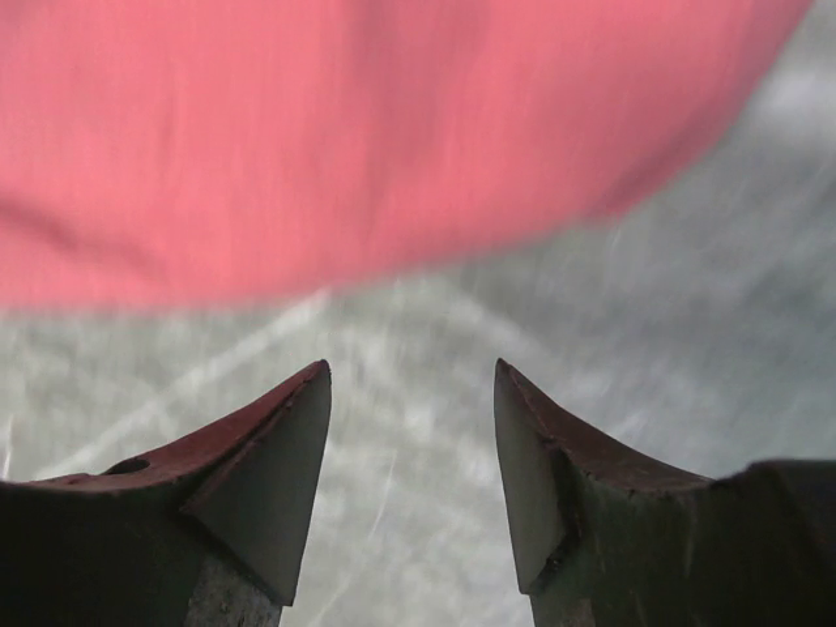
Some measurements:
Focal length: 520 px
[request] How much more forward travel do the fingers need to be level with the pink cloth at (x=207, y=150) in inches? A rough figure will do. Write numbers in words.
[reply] Three inches.
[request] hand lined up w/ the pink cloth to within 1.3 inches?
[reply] No.
